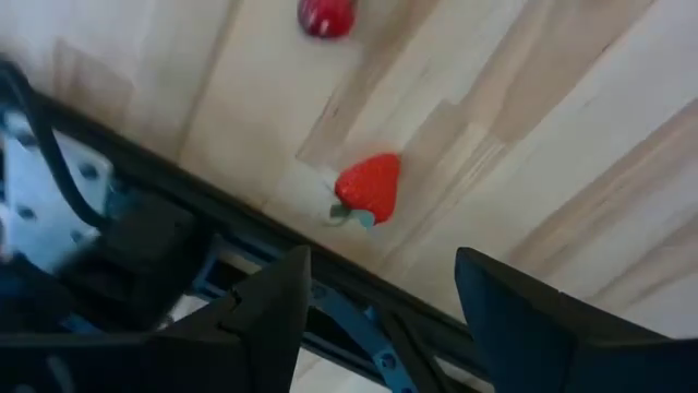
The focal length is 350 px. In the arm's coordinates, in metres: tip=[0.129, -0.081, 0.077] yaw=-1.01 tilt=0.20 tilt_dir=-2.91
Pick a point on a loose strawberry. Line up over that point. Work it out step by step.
Loose strawberry: pixel (369, 187)
Where the gripper would land: (383, 144)
Gap right in the image: about -0.007 m
Gap up in the image: about -0.016 m
Image right, in the arm's axes = (cos(yaw), sin(yaw)) = (cos(-1.01), sin(-1.01)) = (0.532, -0.847)
Image up, in the arm's axes = (-sin(yaw), cos(yaw)) = (0.847, 0.532)
Move = gap right * image right + gap up * image up = -0.007 * (0.532, -0.847) + (-0.016) * (0.847, 0.532) = (-0.017, -0.003) m
New position = tip + move = (0.129, -0.081) + (-0.017, -0.003) = (0.112, -0.084) m
Length of the move = sqrt((-0.017)^2 + (-0.003)^2) = 0.017 m
Lined up already (within 0.02 m)? 0.017 < 0.02, so yes
